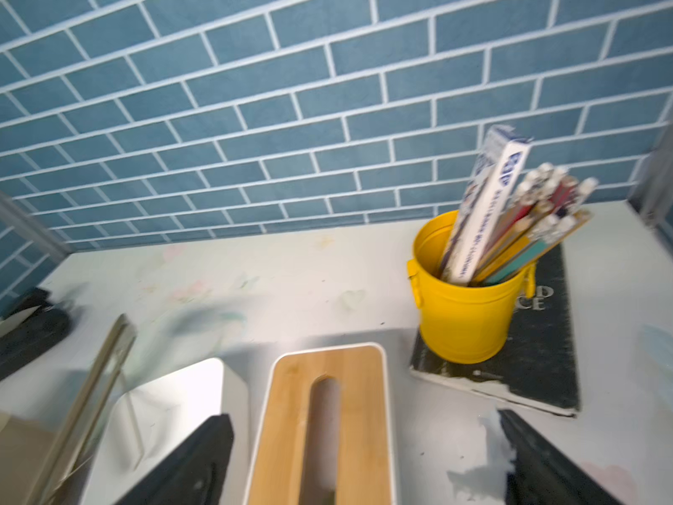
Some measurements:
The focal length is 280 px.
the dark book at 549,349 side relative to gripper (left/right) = right
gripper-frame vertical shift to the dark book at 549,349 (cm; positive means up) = -11.2
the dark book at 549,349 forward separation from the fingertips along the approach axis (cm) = 15.6
